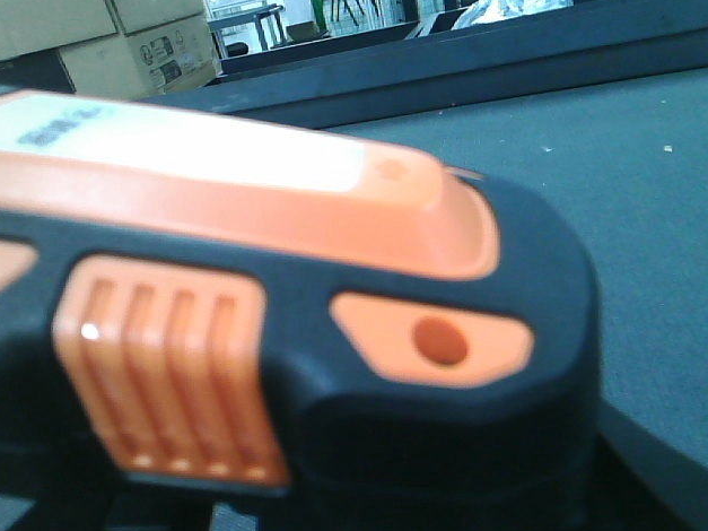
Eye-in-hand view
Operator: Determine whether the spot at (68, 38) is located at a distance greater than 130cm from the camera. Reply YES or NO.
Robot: NO
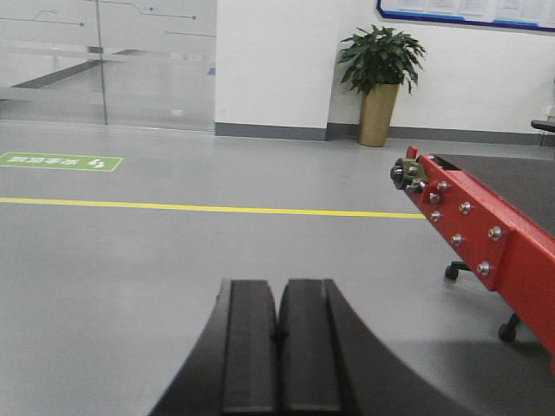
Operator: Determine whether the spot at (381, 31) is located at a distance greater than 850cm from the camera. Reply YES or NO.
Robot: NO
